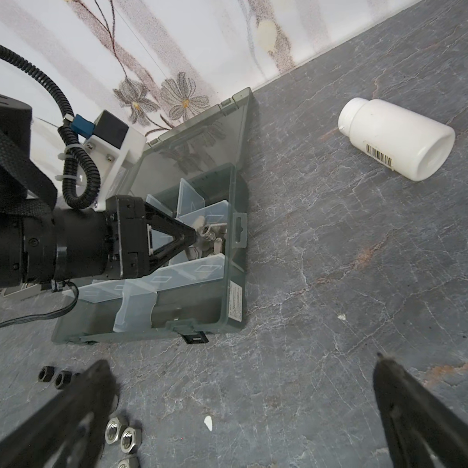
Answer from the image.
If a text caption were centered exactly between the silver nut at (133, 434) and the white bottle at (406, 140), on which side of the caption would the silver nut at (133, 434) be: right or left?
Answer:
left
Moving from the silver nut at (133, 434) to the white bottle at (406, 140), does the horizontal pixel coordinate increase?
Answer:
yes
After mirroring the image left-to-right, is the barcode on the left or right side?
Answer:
left
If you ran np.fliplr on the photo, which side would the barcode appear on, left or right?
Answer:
left
